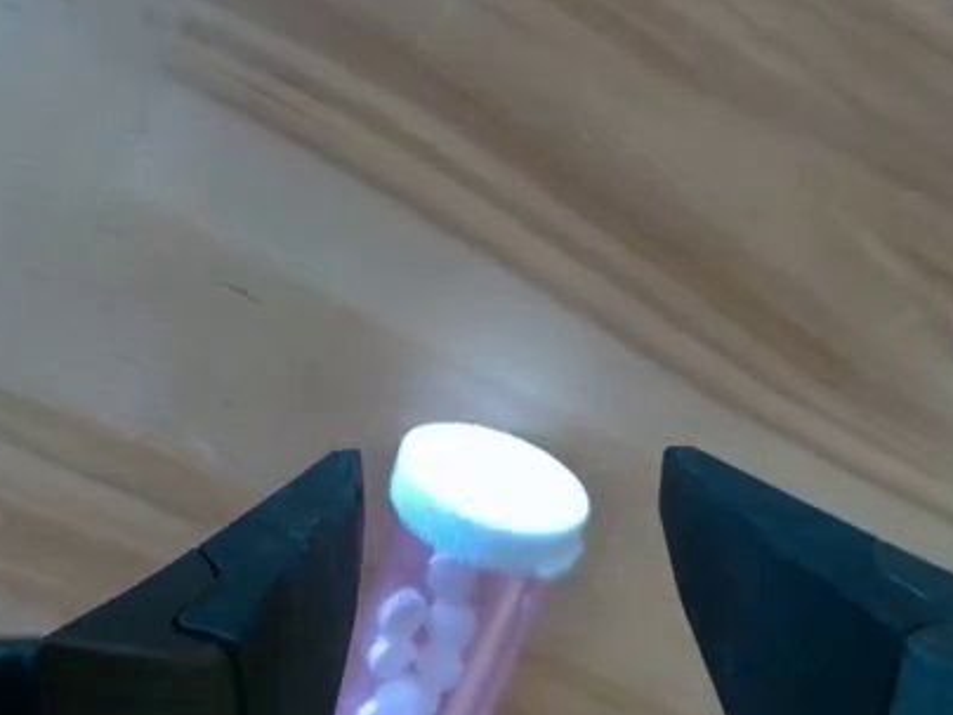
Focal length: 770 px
From where the picture was taken, the pink bottle seen at (491, 501) is about 10.5 centimetres away.
To aim the arm at the pink bottle seen at (491, 501), jog it 0.5 centimetres to the left and 0.1 centimetres down.
